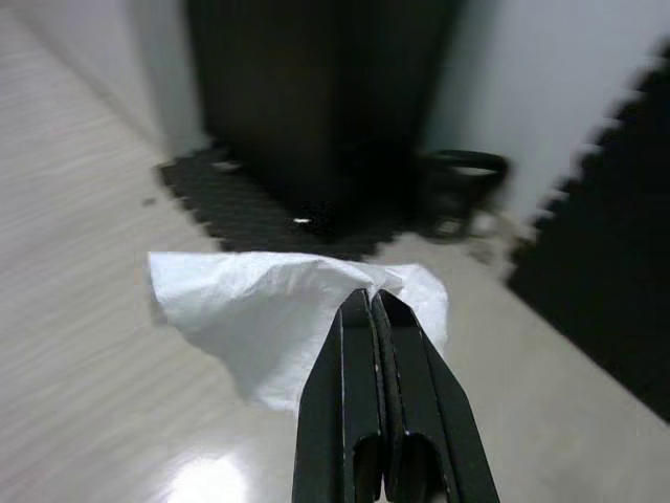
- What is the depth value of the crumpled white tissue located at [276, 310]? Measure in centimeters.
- 11.8 cm
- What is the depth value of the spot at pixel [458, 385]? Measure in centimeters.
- 7.7 cm
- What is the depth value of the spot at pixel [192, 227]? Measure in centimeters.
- 103.8 cm
